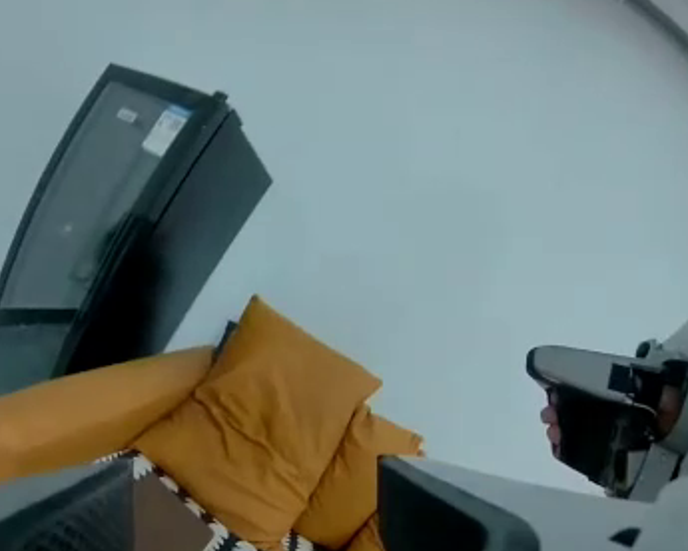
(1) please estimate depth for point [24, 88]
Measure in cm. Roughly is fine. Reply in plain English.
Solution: It's about 49 cm away.
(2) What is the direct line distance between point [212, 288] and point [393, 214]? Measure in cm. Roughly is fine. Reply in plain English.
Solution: I'd say 59 cm.
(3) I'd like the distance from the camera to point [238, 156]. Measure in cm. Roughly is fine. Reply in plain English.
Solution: It's roughly 66 cm from the lens.
